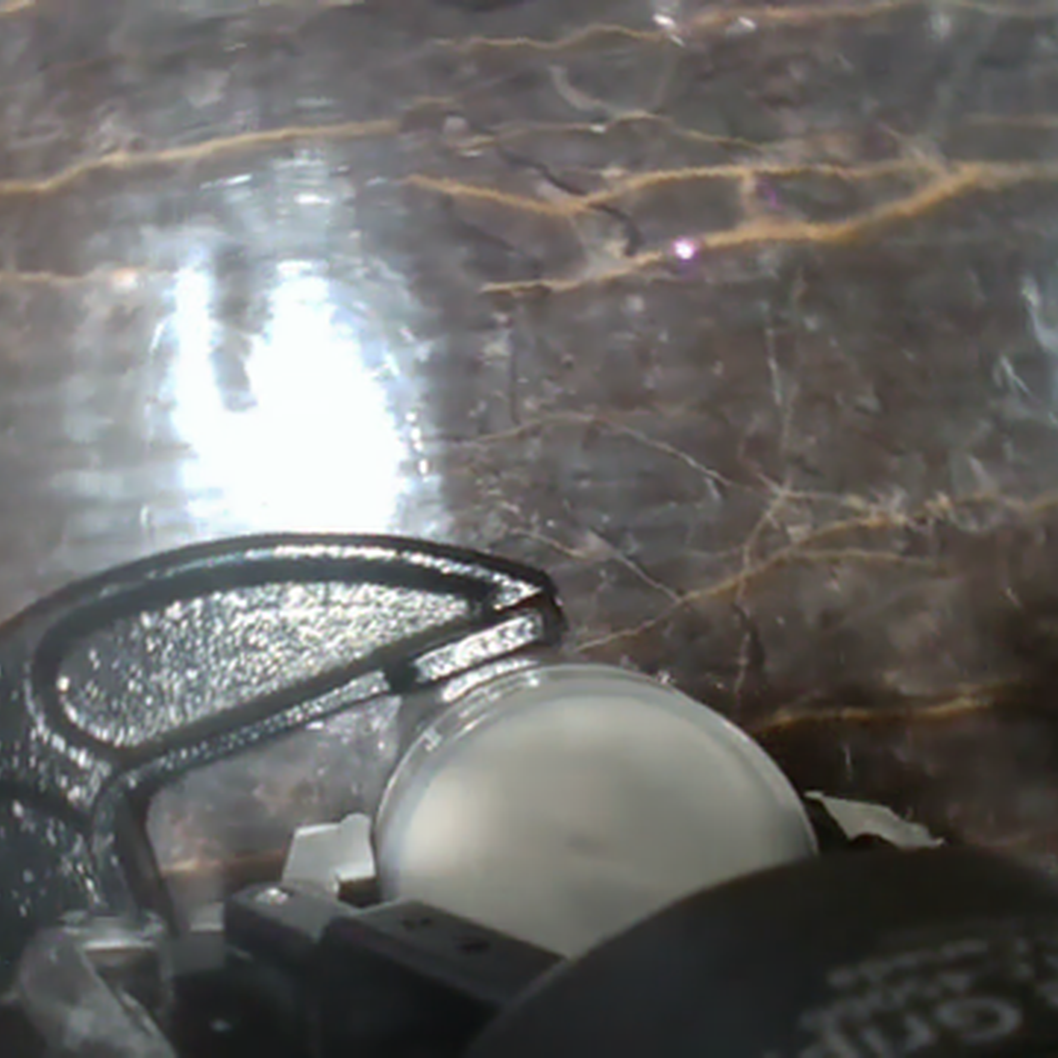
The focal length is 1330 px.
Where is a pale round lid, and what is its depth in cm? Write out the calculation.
Position in the image: (586, 797)
Endpoints: (382, 881), (740, 731)
Size in the image = √((740 - 382)² + (881 - 731)²) = 388 px
True size ≈ 6.1 cm
Depth = focal length × true size / size in the image = 1330 × 6.1 / 388 = 20.9 cm
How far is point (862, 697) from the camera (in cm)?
27.4
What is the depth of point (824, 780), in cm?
27.3
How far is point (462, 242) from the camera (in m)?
0.278
